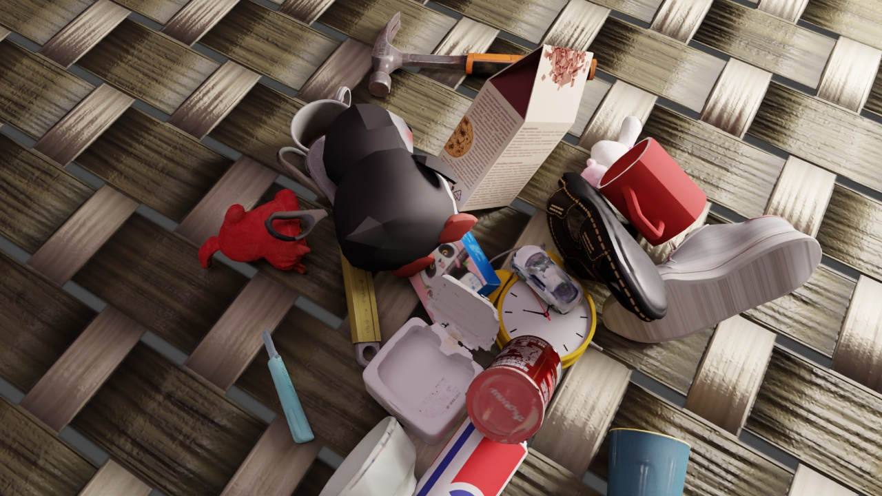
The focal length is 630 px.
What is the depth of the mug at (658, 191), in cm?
73.4
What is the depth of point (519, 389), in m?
0.580
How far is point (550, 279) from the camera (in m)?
0.674
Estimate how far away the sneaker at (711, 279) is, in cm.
71.7
